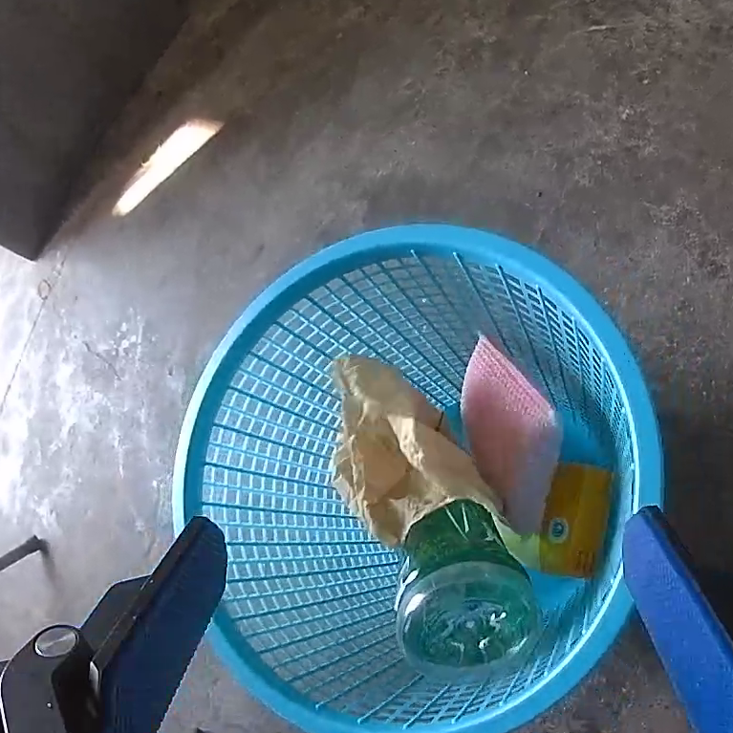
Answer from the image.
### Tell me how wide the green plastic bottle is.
6.5 cm

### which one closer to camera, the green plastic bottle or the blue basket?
the green plastic bottle

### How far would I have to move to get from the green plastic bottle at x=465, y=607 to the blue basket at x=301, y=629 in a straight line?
10.4 cm

